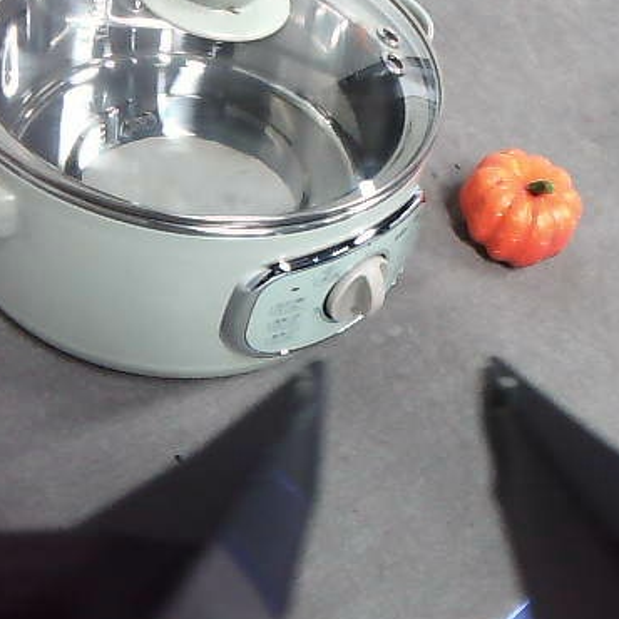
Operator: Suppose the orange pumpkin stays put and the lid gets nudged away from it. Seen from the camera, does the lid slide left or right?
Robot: left
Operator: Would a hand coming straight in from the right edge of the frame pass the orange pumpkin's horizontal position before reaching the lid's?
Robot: yes
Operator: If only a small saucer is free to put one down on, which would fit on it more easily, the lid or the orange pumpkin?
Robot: the orange pumpkin
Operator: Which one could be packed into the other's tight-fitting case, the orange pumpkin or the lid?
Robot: the orange pumpkin
